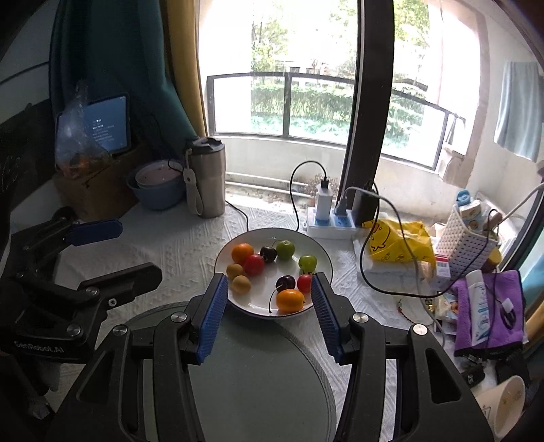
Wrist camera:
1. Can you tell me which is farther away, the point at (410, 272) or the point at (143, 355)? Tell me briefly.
The farther one is the point at (410, 272).
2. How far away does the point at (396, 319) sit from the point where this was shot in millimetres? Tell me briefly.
248 millimetres or so.
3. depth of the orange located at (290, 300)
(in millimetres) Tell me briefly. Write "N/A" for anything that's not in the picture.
The camera is 256 millimetres from the orange located at (290, 300).
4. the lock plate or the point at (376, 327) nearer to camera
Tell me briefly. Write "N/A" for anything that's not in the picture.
N/A
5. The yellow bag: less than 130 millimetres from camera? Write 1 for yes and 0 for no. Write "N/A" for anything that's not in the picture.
0
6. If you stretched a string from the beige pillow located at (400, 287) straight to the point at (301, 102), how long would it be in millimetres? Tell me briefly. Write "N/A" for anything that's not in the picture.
N/A
